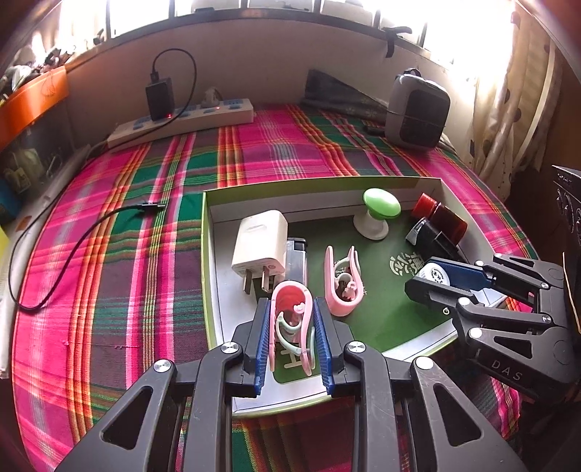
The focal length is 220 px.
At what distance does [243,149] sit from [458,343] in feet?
1.011

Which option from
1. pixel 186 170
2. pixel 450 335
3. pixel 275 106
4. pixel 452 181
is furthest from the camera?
pixel 275 106

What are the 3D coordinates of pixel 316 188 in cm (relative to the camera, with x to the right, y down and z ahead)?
(2.1, -4.8, 17.9)

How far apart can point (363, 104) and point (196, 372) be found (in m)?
0.499

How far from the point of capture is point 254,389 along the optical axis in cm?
6.5

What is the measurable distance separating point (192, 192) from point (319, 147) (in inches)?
6.79

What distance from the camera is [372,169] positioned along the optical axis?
0.861 ft

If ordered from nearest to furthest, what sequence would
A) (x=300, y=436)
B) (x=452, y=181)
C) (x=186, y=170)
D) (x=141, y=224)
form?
(x=300, y=436)
(x=141, y=224)
(x=186, y=170)
(x=452, y=181)

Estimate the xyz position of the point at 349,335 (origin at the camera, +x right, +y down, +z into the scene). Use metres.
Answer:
(0.025, 0.037, 0.087)

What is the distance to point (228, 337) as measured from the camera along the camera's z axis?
12.5 cm

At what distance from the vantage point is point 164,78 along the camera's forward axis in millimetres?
246

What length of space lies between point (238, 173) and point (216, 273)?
12.4 centimetres

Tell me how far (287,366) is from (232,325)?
4.2 cm

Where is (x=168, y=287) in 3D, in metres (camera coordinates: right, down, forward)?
(-0.088, 0.029, 0.144)

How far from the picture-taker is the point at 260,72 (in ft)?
1.111

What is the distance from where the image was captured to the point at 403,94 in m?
0.254

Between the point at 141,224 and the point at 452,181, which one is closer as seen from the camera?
the point at 141,224

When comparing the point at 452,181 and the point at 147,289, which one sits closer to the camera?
the point at 147,289

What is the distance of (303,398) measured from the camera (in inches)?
4.16

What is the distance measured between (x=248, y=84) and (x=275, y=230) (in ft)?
1.256

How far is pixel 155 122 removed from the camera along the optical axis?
0.275 meters

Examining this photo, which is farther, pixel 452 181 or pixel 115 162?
pixel 452 181

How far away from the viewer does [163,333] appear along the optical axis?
0.123 metres
